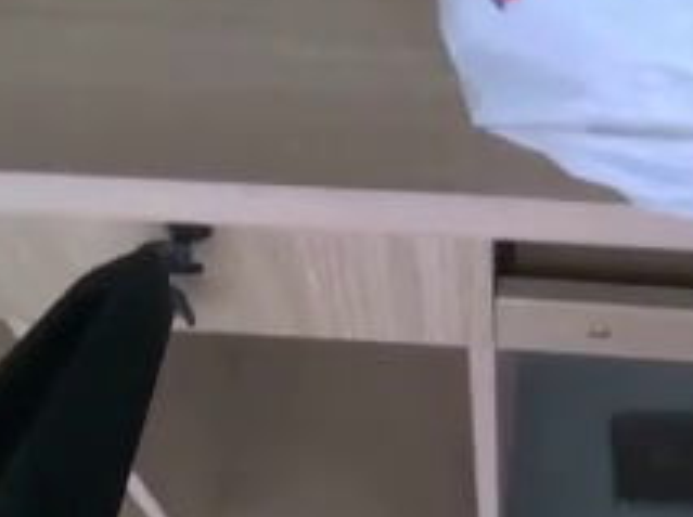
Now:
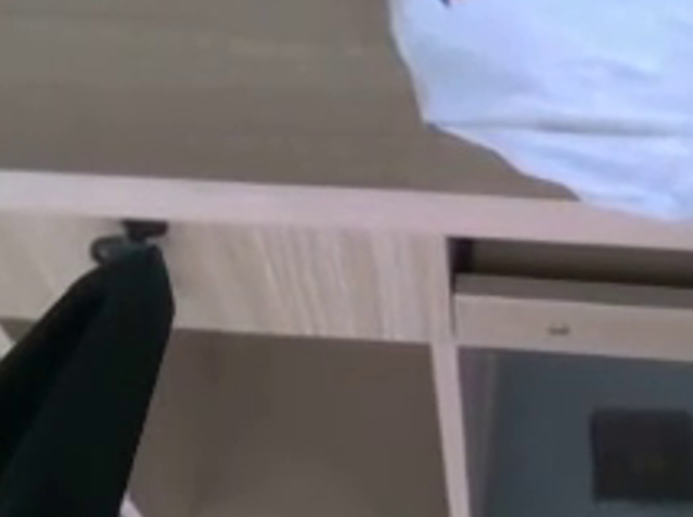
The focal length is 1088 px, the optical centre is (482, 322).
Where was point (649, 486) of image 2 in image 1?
[667, 486]
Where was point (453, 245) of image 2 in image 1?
[497, 248]
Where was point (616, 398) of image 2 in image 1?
[635, 400]
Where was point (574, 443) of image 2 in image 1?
[593, 445]
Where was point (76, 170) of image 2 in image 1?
[124, 174]
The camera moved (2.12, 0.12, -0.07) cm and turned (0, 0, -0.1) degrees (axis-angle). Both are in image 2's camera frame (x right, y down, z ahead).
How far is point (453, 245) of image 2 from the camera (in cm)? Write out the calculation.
Match in image 1: (497, 248)
Lens distortion: small
With the camera's turn undone = (497, 248) rotated by (0, 0, 0.1) degrees = (497, 248)
Disparity in x = 497 - 453 = 44 px
Pixels from centre = 497 - 482 = 15 px
Depth = (focal length * move right - pixels from centre * move ahead) / disparity = (1088 * 2.12 - 15 * (-0.07)) / 44 = (2306.56 - (-1.05)) / 44 = 2307.61 / 44 = 52.4 cm
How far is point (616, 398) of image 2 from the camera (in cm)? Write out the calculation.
Match in image 1: (635, 400)
Lens distortion: small
With the camera's turn undone = (635, 400) rotated by (0, 0, 0.1) degrees = (635, 400)
Disparity in x = 635 - 616 = 19 px
Pixels from centre = 635 - 482 = 153 px
Depth = (focal length * move right - pixels from centre * move ahead) / disparity = (1088 * 2.12 - 153 * (-0.07)) / 19 = (2306.56 - (-10.71)) / 19 = 2317.27 / 19 = 122.0 cm
